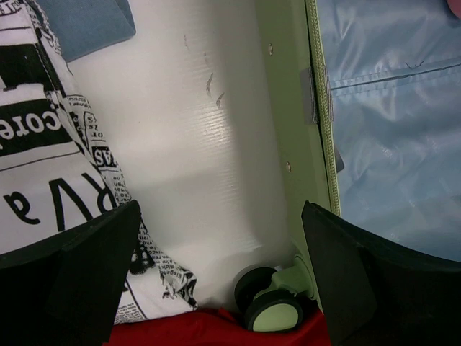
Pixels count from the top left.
(1) Which side of the frame should the green shell at column 281, row 108 be slid toward to align with the gripper?
Solution: left
(2) So in this frame, is the gripper off to the right or the left of the luggage wheel at column 273, row 306?
Solution: left
(3) If the gripper were moved 0.24 m forward, would its fingertips pass beyond the green shell at column 281, row 108? (Y/N)
Solution: Y
